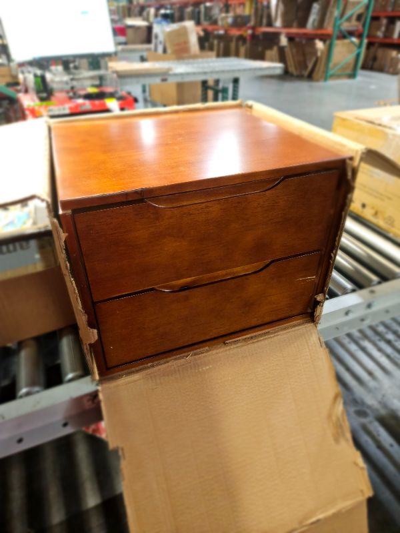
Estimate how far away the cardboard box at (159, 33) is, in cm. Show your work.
Edge pixels: (161, 19), (156, 52)
True span ≈ 36.5 cm
Apparent span = √((161 - 156)² + (52 - 19)²) = 33 px
Focal length ≈ 370 px
Depth = focal length · true span / apparent span = 370 · 36.5 / 33 = 409.2 cm
